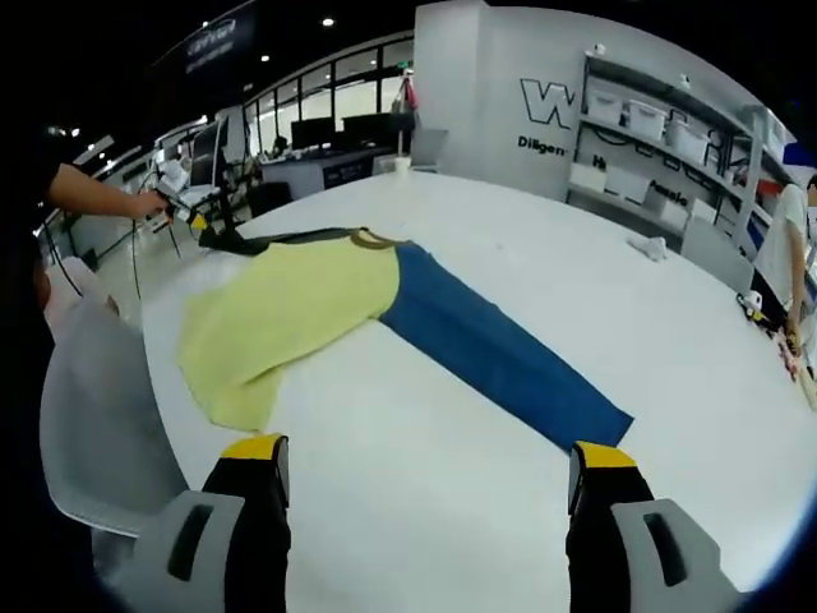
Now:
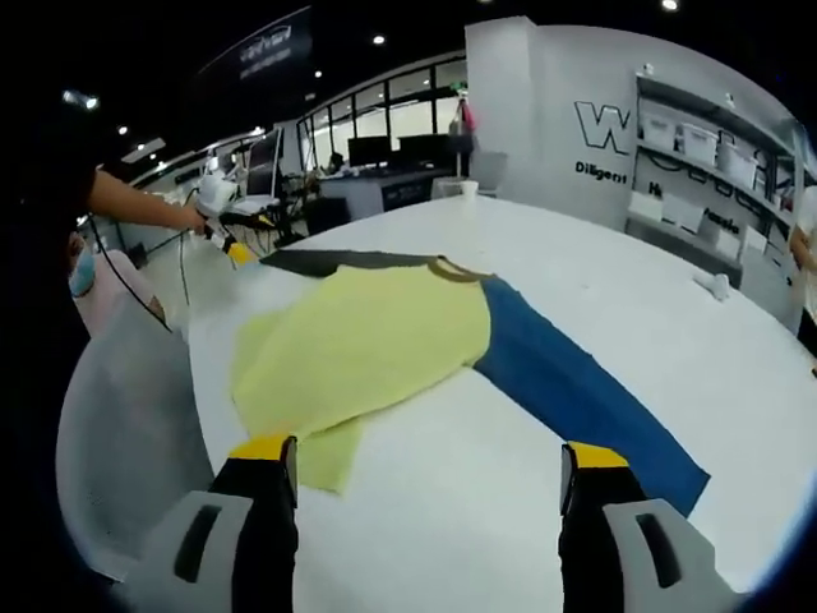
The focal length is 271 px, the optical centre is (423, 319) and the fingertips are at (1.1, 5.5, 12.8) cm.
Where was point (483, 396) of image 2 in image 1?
[385, 343]
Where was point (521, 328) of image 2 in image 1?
[428, 285]
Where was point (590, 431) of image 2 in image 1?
[488, 370]
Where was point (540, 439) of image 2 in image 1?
[439, 380]
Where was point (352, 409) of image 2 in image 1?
[274, 361]
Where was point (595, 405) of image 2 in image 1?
[496, 348]
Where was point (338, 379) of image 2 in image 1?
[264, 338]
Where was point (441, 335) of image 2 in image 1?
[353, 295]
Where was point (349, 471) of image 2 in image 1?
[270, 412]
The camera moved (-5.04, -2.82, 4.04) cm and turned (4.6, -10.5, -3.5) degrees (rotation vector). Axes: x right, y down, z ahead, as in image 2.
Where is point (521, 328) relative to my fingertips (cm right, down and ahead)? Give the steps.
Match in image 1: (428, 285)
Lens distortion: too large to triangulate
Depth ~ 34.6 cm
Right of the camera ~ 13.1 cm
Down from the camera ~ 1.3 cm
Offset = (right, down, depth) - fingertips = (13.1, 1.3, 34.6) - (1.1, 5.5, 12.8) = (12.0, -4.2, 21.8) cm
Is that point where the fingertips would close? no
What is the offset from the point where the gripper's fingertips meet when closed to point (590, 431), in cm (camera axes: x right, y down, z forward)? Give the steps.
Match in image 1: (488, 370)
Lens distortion: too large to triangulate
Depth ~ 21.3 cm
Right of the camera ~ 16.4 cm
Down from the camera ~ 11.0 cm
Offset = (right, down, depth) - fingertips = (16.4, 11.0, 21.3) - (1.1, 5.5, 12.8) = (15.3, 5.5, 8.5) cm
Is that point where the fingertips would close? no
